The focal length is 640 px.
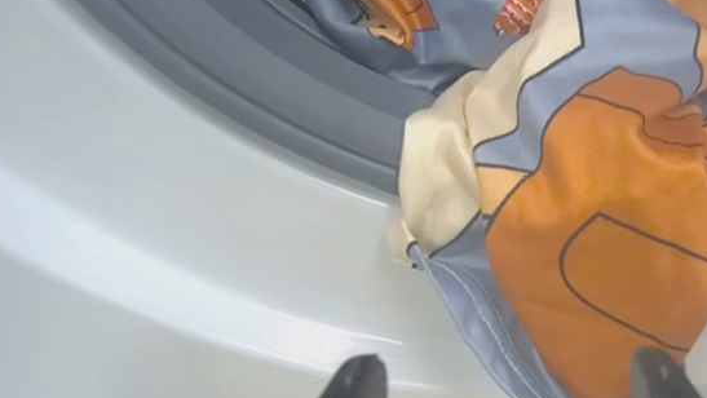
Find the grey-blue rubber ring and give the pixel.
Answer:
(217, 63)

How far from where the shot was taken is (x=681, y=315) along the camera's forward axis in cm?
17.9

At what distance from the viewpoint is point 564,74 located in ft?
0.614

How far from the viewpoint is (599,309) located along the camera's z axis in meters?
0.186

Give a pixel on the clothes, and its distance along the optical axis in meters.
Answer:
[591, 233], 0.177 meters

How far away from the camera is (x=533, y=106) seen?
187 mm

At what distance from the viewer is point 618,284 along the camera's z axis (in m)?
0.181

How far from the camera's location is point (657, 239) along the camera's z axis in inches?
6.79

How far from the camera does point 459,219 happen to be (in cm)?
20.6

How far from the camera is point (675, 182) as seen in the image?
16.8 cm
